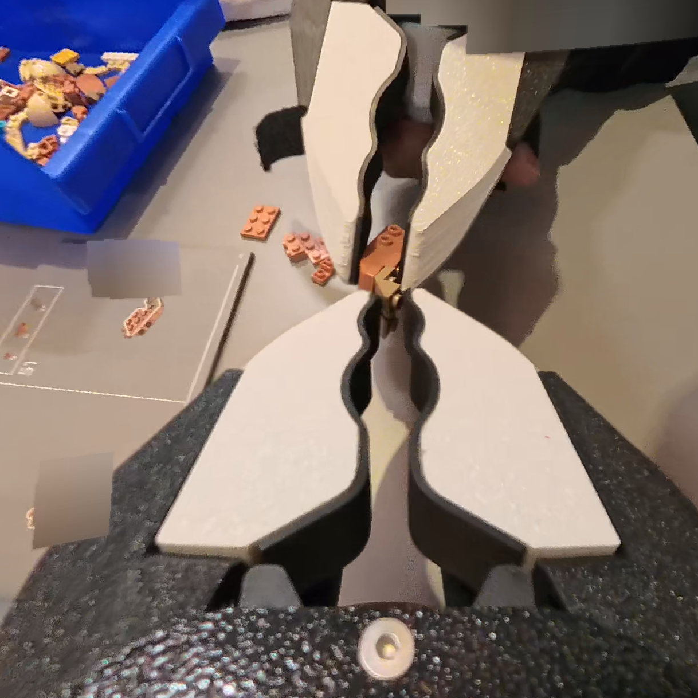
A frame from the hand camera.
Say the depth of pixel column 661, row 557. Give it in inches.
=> It's roughly 2.3 inches from the lens.
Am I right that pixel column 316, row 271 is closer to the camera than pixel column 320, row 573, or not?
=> no
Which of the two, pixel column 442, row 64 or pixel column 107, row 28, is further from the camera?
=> Pixel column 107, row 28 is deeper.
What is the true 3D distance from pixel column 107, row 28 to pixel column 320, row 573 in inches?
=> The distance is about 18.1 inches.
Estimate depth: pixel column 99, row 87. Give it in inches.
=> Roughly 14.4 inches from the viewpoint.
